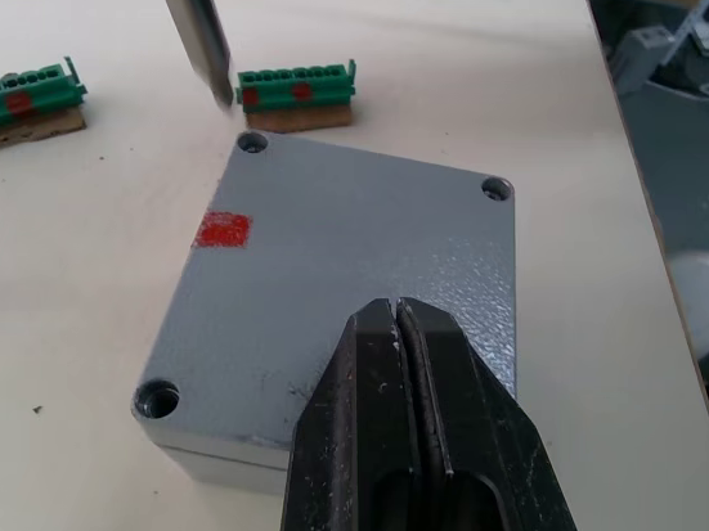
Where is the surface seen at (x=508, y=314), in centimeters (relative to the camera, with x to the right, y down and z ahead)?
(3.2, 1.0, 10.6)

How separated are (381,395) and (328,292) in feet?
0.145

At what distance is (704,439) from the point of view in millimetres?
161

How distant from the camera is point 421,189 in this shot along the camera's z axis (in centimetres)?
12.8

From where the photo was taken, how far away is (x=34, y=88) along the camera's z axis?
0.606 feet

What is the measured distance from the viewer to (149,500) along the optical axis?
130 mm

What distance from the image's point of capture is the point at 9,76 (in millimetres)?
185

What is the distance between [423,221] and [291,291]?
0.037 m

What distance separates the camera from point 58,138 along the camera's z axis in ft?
0.636

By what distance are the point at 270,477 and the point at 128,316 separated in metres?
0.076

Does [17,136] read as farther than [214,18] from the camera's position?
Yes

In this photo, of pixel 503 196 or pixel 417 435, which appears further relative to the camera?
pixel 503 196

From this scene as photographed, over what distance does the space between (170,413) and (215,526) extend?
51mm

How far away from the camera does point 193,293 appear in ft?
0.340

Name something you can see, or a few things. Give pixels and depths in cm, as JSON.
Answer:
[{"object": "grey lid", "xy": [358, 264], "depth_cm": 11.3}]

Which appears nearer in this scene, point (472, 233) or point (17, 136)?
point (472, 233)

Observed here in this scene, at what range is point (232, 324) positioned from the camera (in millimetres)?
101

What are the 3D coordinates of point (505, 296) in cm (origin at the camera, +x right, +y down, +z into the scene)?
(3.2, 0.7, 10.9)
